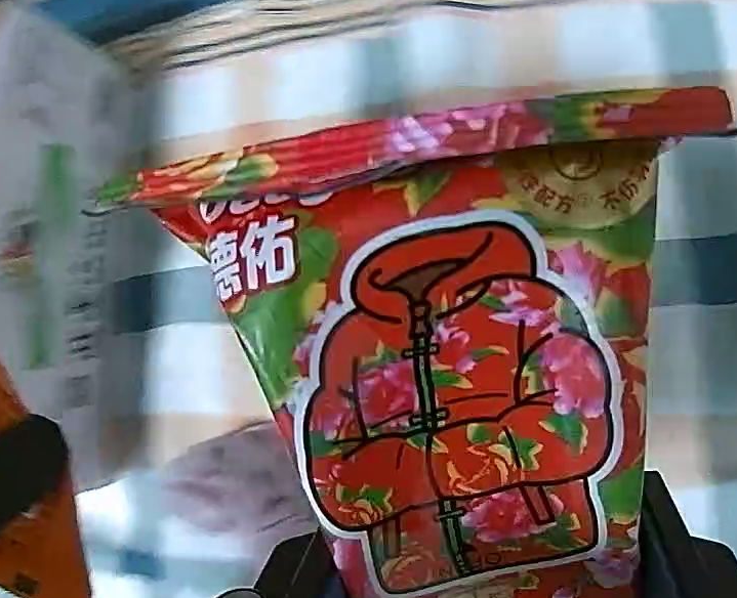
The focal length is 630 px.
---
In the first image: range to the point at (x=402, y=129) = 2.9in.
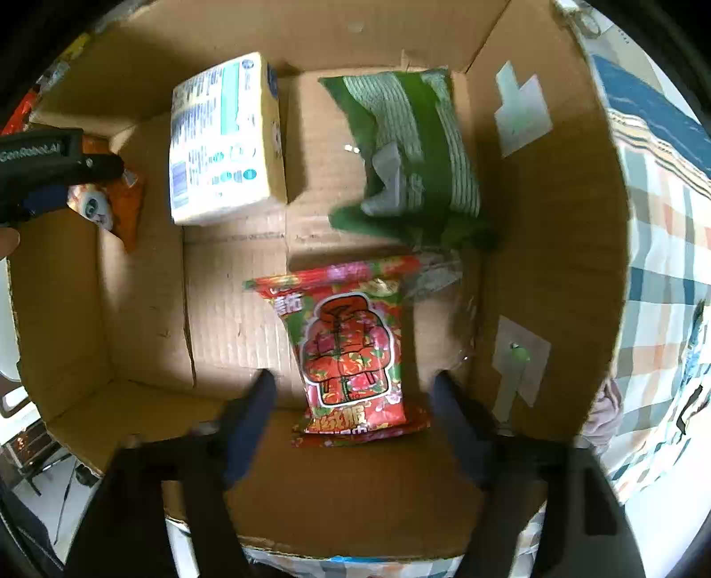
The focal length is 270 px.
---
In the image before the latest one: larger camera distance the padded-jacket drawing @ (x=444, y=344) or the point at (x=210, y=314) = The point at (x=210, y=314).
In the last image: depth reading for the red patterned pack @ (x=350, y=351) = 4.9in.
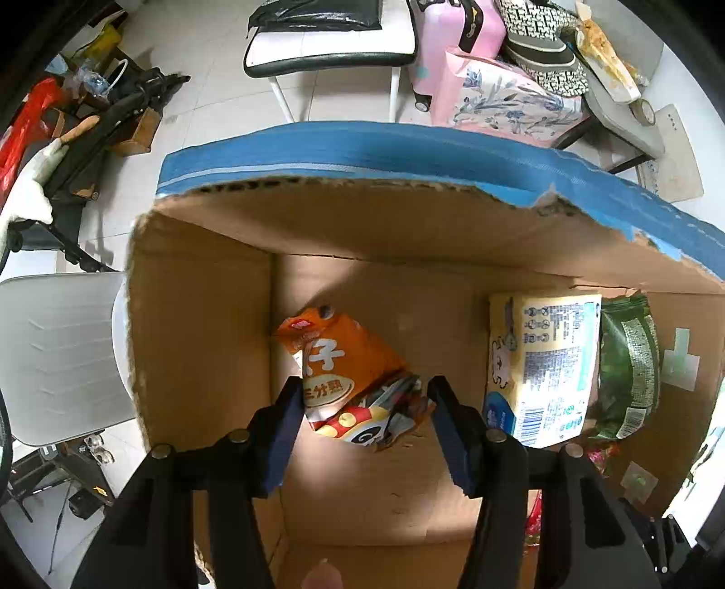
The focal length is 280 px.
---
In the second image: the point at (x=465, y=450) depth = 2.9in.
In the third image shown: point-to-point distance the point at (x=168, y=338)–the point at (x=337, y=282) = 3.8in.
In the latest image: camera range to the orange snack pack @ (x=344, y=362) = 4.2in.
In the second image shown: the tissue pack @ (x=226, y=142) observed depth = 3.9in.
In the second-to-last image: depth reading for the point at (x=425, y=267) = 5.0in.
